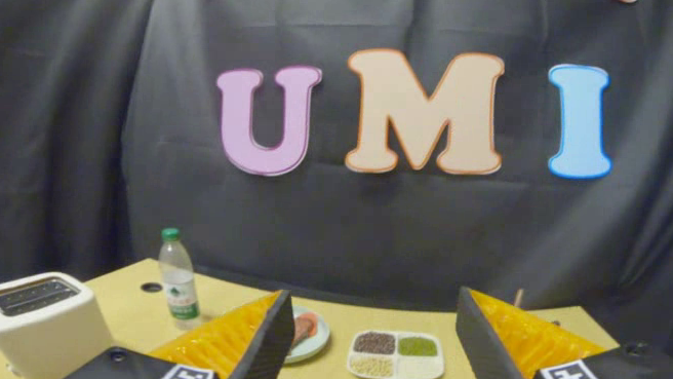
Query: distance camera the round plate @ <310, 332>
Answer in mm. A rough figure will do.
Result: 596
Query: If I drew a straight line from the spot at <643, 35> to the plastic bottle @ <177, 277>, how long would it be (mm)? A rough figure will do.
Result: 1366
Query: How much more distant than the plastic bottle @ <177, 277> is the spot at <515, 88> (mm)? A rough figure will do.
Result: 128
Query: Measure how much further back the spot at <559, 201> is relative to the divided tray @ <395, 355>. Answer in mm. A rough figure will do.
Result: 167
Query: Could you estimate how far the spot at <547, 230> is from the camera (mm)? A rough figure will do.
Result: 691
Query: Need to know if the spot at <190, 43> is further from the camera than the spot at <456, 97>.
Result: yes
Query: Need depth of the spot at <549, 356> from the camera. Answer in mm. A rough figure will do.
Result: 78
Query: What depth would a depth sensor at the camera report for the spot at <643, 35> (mm)? A rough figure will do.
Result: 561
